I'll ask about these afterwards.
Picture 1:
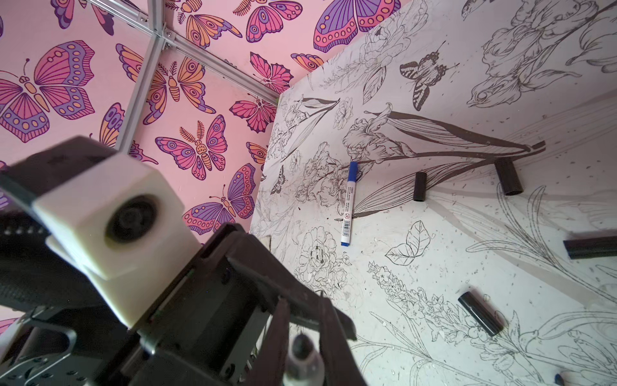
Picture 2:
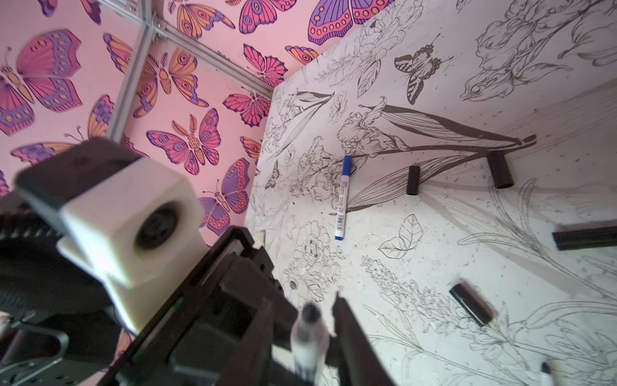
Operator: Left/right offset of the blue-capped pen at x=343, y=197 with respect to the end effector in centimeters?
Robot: Roughly 7.2 cm right for the blue-capped pen at x=343, y=197.
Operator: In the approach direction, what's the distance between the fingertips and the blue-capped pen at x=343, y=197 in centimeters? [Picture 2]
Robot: Close to 25.7 cm.
